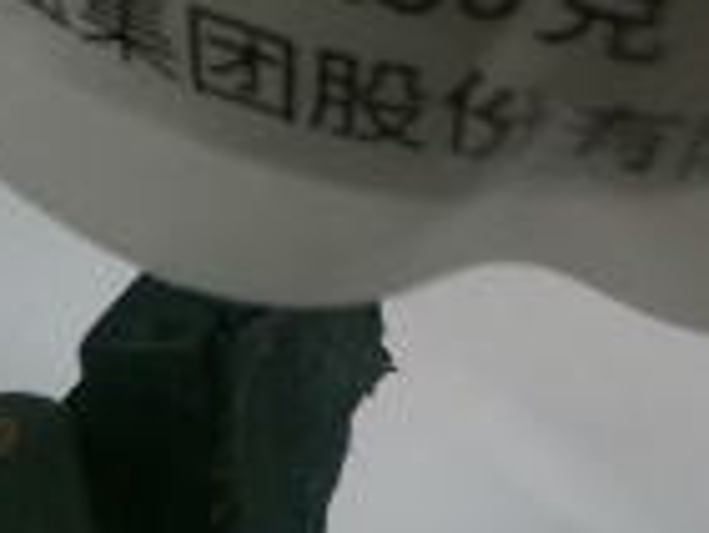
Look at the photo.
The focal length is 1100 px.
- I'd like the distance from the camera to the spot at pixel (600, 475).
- Depth: 159 mm.
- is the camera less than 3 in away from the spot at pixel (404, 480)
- no
